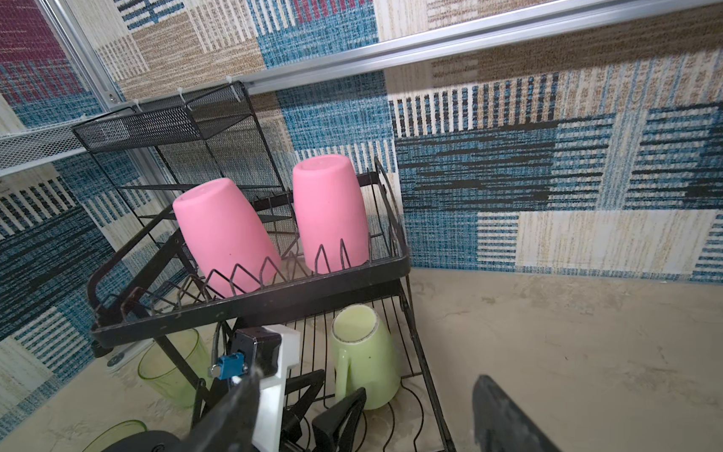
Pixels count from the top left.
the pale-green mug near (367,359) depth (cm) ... 32.5
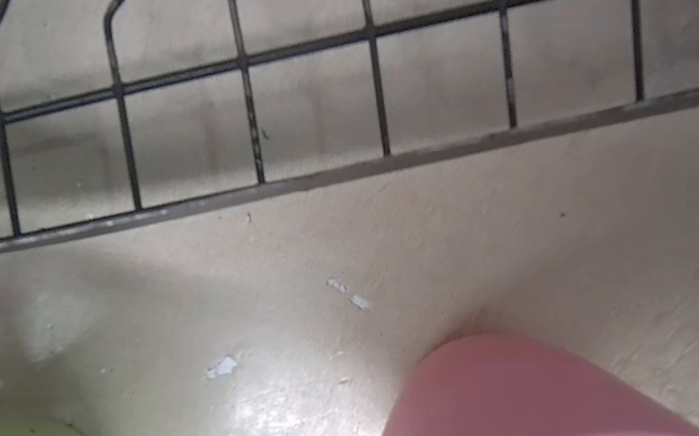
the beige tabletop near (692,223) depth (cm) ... 17.7
